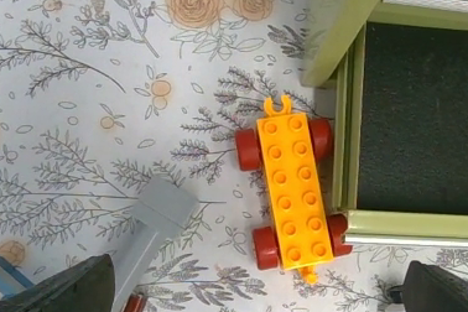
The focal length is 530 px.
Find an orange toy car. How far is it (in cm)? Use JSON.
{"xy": [281, 147], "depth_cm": 33.2}
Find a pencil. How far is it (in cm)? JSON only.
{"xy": [135, 306], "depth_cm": 33.6}
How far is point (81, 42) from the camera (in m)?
0.356
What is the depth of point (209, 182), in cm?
35.5
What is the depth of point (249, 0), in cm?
36.8
